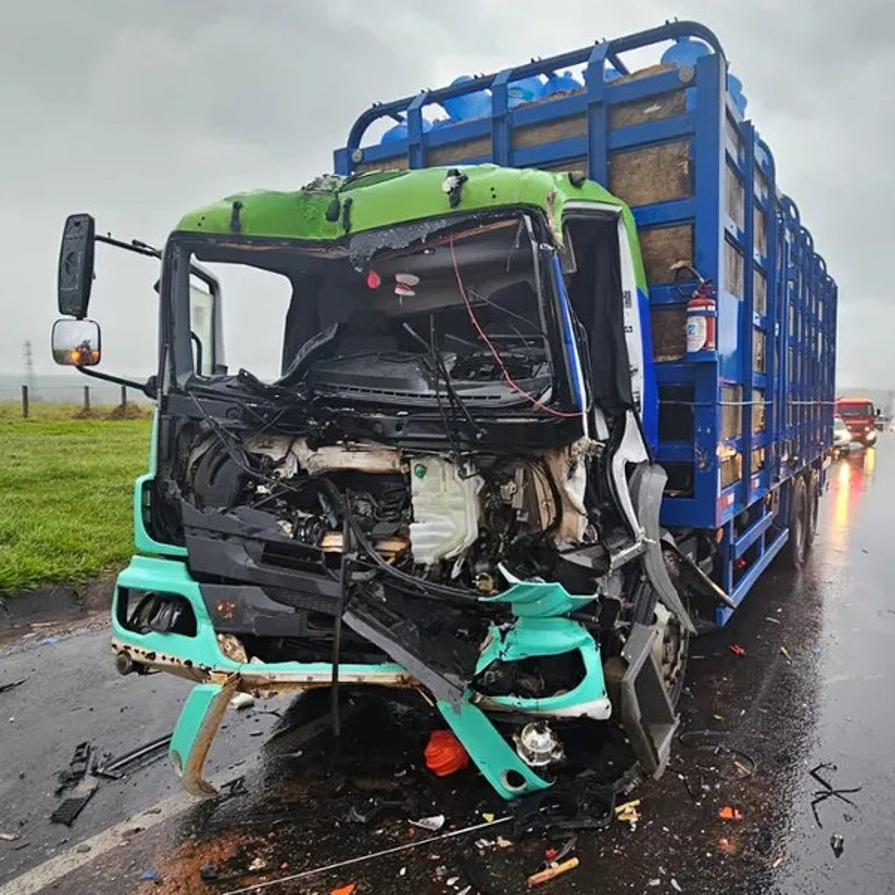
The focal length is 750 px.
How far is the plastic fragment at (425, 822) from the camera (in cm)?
304.1
